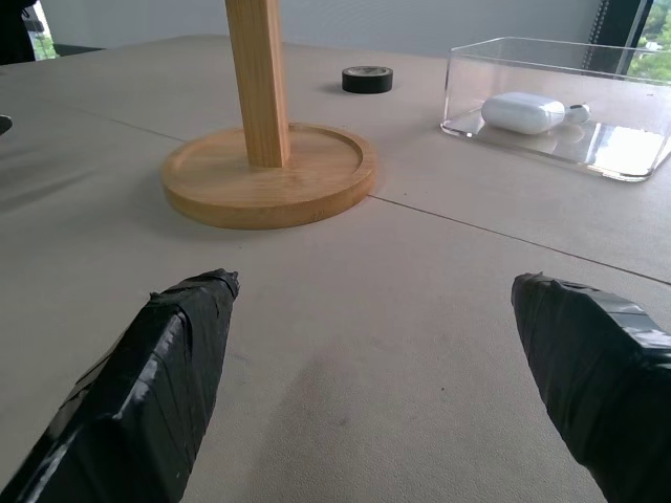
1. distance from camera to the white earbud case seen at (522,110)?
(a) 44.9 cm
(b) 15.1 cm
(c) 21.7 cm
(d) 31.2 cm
d
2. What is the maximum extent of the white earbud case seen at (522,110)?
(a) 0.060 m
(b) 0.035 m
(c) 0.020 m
a
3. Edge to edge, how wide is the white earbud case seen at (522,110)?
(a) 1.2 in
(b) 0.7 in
a
